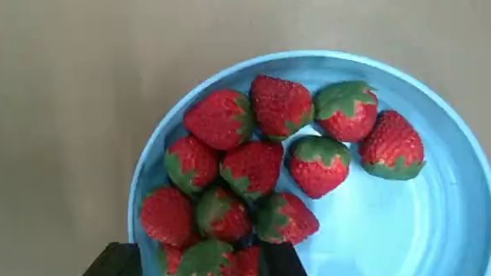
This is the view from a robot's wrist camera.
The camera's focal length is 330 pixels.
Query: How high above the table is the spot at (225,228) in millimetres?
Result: 33 millimeters
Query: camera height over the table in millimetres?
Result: 196 millimeters
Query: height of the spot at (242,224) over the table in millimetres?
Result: 27 millimeters
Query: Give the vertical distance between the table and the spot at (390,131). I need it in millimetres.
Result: 26 millimeters
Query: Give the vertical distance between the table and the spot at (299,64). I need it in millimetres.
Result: 20 millimeters
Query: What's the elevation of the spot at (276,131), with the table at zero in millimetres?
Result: 29 millimeters
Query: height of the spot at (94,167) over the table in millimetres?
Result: 0 millimeters
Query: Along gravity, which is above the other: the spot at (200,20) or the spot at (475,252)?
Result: The spot at (475,252)
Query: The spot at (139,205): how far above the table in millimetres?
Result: 26 millimeters
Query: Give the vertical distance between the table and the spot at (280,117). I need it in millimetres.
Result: 31 millimeters
